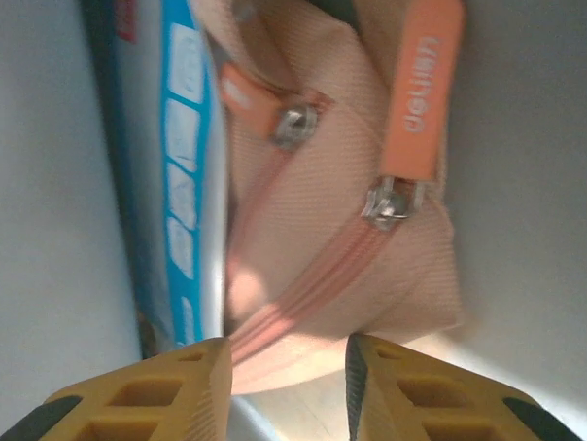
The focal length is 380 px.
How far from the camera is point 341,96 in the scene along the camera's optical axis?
0.263 ft

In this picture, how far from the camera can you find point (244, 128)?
0.323ft

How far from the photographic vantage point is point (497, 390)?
66 mm

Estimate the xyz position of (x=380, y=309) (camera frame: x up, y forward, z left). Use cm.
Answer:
(-2.0, 8.8, -2.0)

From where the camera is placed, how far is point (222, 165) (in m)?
0.107

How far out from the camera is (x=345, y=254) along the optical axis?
0.283ft

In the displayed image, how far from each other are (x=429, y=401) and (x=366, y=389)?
12mm

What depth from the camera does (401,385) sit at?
71 millimetres

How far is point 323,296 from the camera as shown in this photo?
90 mm

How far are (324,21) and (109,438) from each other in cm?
8.8

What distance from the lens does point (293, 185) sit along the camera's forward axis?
9.0cm

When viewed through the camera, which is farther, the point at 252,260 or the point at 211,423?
the point at 252,260

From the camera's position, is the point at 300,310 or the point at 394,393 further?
the point at 300,310

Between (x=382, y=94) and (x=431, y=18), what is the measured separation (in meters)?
0.018

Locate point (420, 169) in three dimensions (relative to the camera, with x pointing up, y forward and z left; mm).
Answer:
(9, 69, -23)

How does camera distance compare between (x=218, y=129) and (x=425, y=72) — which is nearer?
(x=425, y=72)

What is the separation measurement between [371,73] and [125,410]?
7.7 cm

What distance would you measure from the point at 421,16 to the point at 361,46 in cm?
1.7

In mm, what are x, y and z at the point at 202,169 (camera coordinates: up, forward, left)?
(15, 113, 27)

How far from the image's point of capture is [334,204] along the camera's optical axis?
86mm

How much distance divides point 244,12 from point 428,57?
4.1 cm
